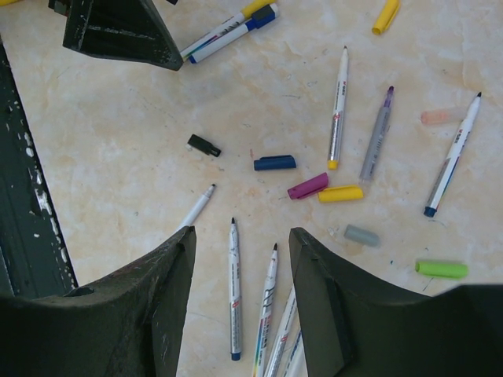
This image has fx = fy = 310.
From the wrist camera, does the pen at (x=467, y=125) show up left or right of the gripper? Use a full sentence.
To line up with the pen at (x=467, y=125), the gripper must shift right.
left/right distance from the fingertips to the blue cap at (x=271, y=162)
Use a full sentence.
Measured left/right from the fingertips, the blue cap at (x=271, y=162) sits 2.4 cm to the right.
can u tell if the shorter yellow cap at (x=344, y=192) is left or right of gripper
Use a full sentence.
To center on the shorter yellow cap at (x=344, y=192), the arm must translate right.
Project the fingertip-to-blue cap at (x=271, y=162) vector onto the approach axis: how long is it? Use a full sentence.
Only counting the approach direction, the blue cap at (x=271, y=162) is forward of the fingertip plane by 13.8 cm.
